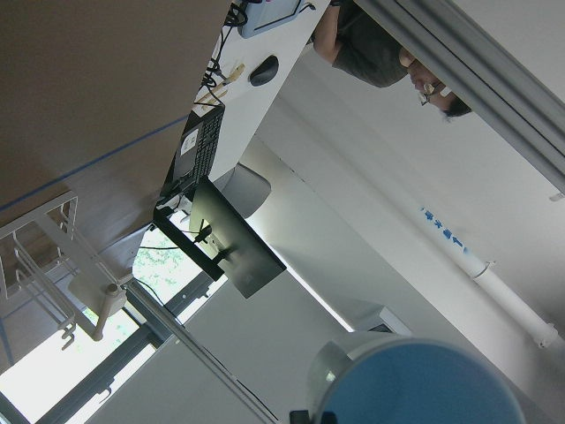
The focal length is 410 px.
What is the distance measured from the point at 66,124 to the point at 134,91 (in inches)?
4.21

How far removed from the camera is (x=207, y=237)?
127.1cm

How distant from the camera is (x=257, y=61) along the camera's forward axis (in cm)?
112.4

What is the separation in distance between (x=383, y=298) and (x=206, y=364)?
1.554 m

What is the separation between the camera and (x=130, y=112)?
0.611 metres

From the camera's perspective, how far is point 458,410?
0.681 ft

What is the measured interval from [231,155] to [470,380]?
5.026 feet

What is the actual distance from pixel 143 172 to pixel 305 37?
2.433 feet

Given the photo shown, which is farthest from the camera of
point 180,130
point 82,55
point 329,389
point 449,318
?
point 449,318

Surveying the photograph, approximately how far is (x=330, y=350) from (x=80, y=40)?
405 millimetres

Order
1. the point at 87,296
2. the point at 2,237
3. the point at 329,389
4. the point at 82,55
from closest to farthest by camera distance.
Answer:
1. the point at 329,389
2. the point at 82,55
3. the point at 2,237
4. the point at 87,296

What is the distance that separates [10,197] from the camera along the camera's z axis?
21.14 inches

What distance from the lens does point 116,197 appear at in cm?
80.9

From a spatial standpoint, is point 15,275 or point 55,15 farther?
point 15,275

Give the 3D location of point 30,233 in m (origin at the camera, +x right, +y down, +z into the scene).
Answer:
(-0.401, 0.031, 0.650)

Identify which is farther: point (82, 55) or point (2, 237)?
point (2, 237)

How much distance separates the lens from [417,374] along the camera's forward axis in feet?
0.661

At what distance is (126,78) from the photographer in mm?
540

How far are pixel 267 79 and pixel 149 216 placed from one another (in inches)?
20.43

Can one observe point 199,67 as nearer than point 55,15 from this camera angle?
No

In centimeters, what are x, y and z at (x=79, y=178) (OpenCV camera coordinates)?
(-31.7, -5.5, 64.1)

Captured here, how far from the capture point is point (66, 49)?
1.386 feet

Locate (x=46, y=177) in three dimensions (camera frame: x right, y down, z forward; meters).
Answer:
(-0.328, -0.050, 0.568)
